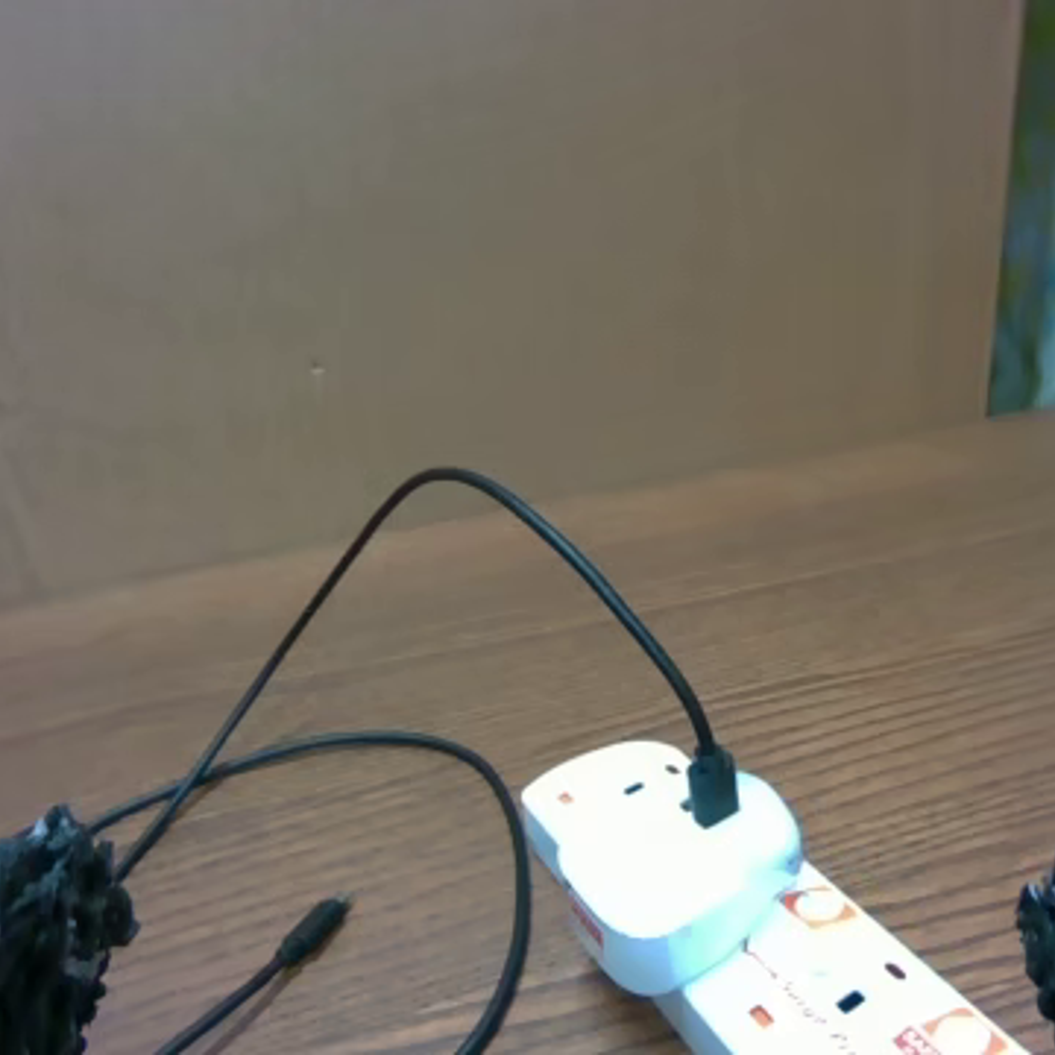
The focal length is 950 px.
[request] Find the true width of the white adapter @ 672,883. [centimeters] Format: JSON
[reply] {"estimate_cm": 7}
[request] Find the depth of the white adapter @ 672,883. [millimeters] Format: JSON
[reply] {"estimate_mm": 264}
